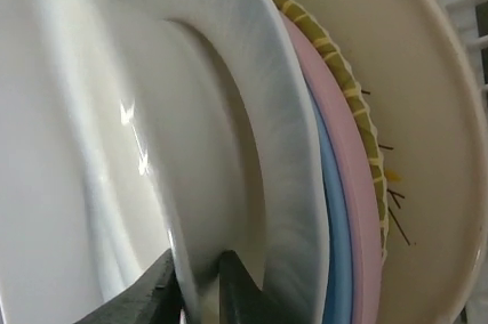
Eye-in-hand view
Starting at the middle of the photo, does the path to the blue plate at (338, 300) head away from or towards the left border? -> away from
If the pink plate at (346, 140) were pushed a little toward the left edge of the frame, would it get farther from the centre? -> no
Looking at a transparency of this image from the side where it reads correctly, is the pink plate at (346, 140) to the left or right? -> right
